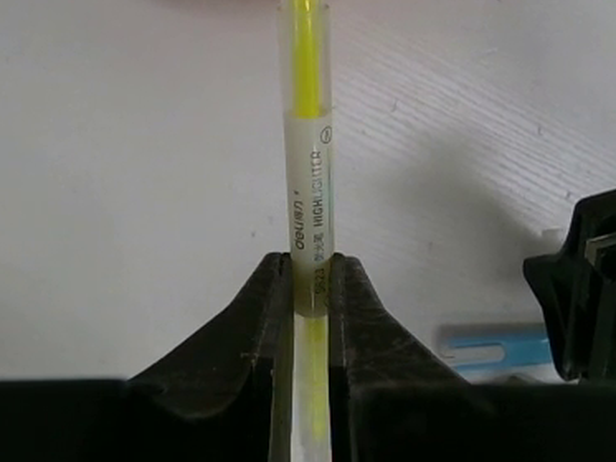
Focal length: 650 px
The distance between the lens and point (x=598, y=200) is 25 cm.
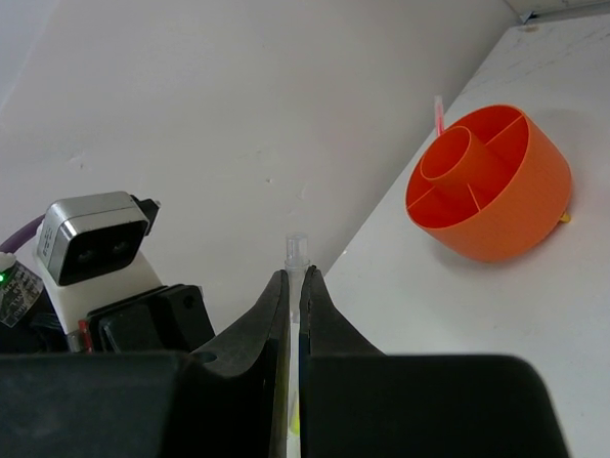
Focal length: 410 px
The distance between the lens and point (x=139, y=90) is 59 cm.
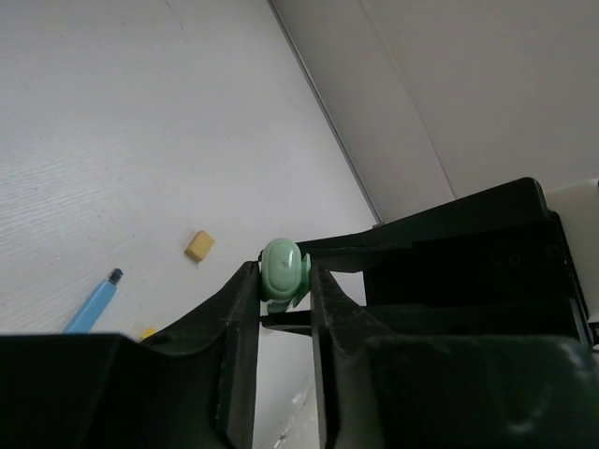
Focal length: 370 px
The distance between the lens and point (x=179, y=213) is 44 cm.
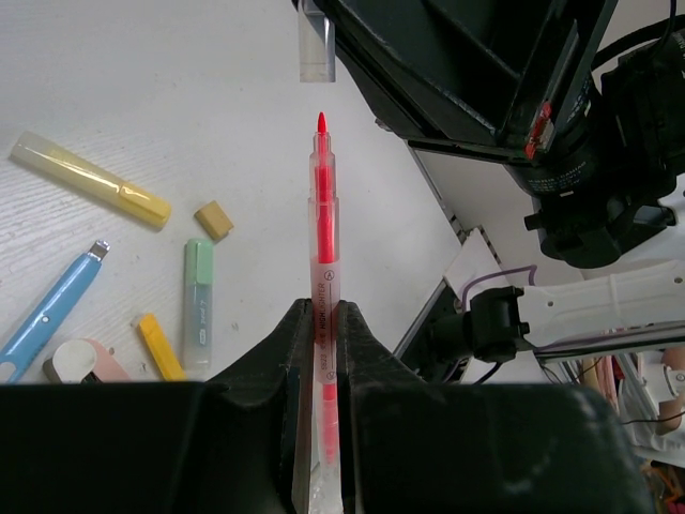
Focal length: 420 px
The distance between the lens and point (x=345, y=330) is 11 cm.
